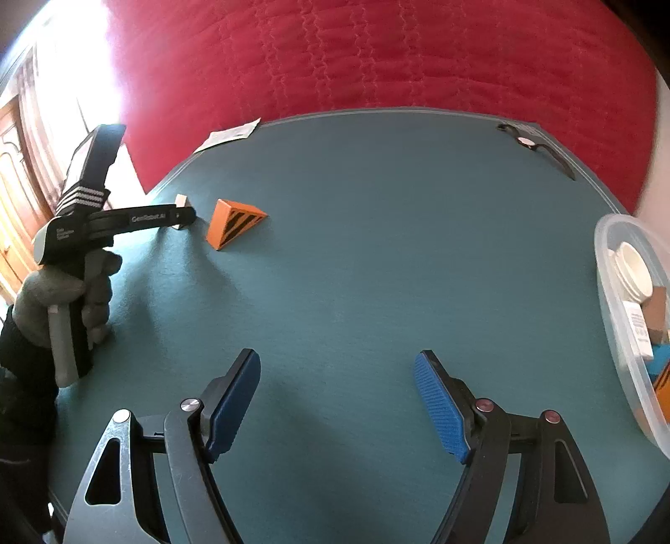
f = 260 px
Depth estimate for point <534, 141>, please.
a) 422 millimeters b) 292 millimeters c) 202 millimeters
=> b)
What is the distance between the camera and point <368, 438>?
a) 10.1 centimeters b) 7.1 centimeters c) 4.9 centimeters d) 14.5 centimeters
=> a)
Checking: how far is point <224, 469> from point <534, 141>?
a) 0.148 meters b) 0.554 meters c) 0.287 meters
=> b)
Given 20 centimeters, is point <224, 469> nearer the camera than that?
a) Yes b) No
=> a)
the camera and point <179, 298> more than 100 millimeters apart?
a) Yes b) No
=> a)
